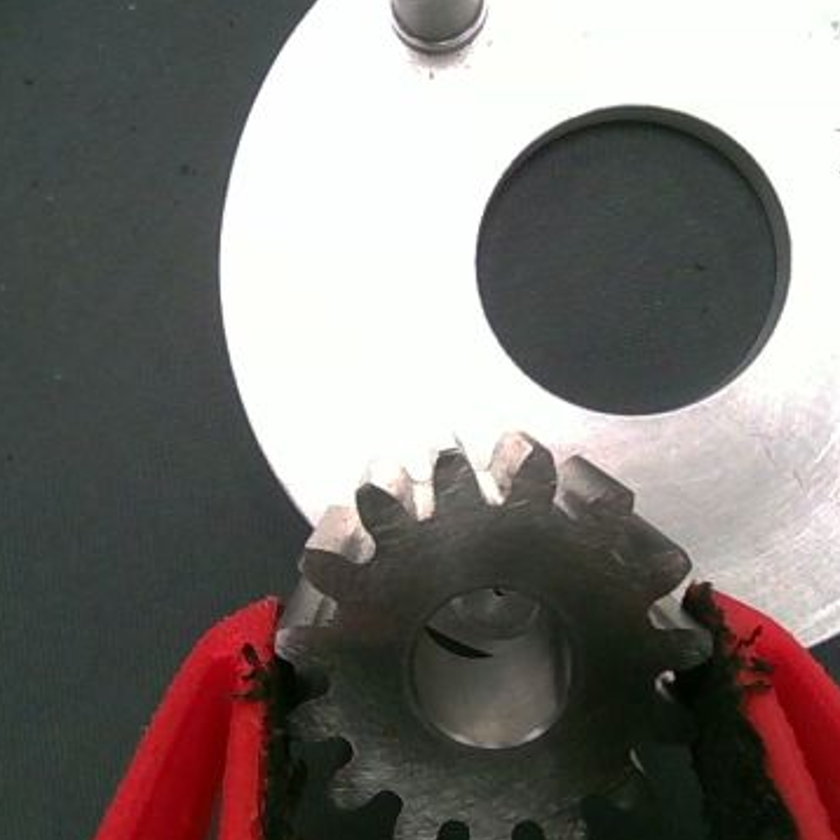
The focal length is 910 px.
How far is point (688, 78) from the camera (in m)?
0.143
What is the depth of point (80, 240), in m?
0.156
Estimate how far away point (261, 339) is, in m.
0.147
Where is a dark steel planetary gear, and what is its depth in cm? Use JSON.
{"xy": [489, 632], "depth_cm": 10.1}
